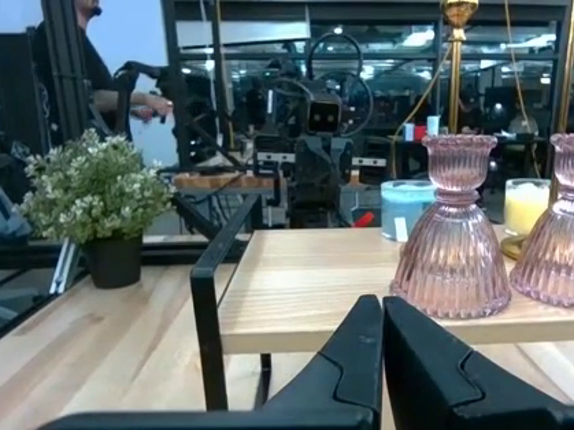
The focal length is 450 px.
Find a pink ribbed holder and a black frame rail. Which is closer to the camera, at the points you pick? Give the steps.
Pink ribbed holder: at (451, 278), depth: about 23.3 cm
Black frame rail: at (244, 214), depth: about 31.9 cm
Depths: 23.3 < 31.9
Closer: pink ribbed holder
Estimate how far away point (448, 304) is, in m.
0.232
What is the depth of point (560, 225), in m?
0.252
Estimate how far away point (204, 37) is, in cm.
372.9
